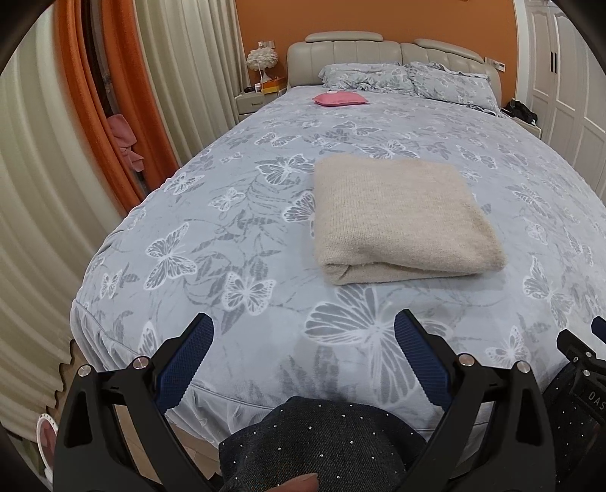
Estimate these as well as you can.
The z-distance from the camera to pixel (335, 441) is 108 mm.
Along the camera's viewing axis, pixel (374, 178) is 284 mm out.
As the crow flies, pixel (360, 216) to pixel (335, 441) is 205 mm.
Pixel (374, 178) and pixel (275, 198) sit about 184 mm from each other.
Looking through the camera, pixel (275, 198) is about 402 mm away.
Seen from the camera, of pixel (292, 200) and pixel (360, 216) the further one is pixel (292, 200).
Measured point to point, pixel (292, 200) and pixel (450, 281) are 278 mm apart.
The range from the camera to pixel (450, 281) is 246 mm.
